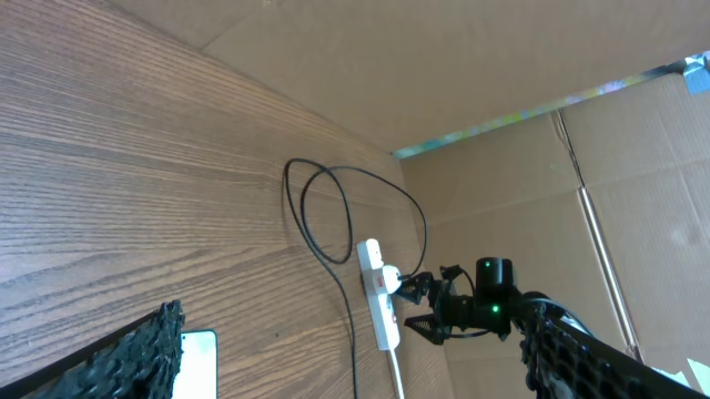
Q: Quick one: the point at [109, 85] or the point at [597, 80], which is farther out from the camera?
A: the point at [597, 80]
Q: Out of the point at [556, 224] and the point at [42, 193], which is closer in?
A: the point at [42, 193]
Q: The point at [214, 62] vs the point at [439, 378], which is nearer the lens?
A: the point at [214, 62]
Q: For this image, determine the depth of the point at [231, 33]. [millimeters] No need to be exact.
A: 448mm
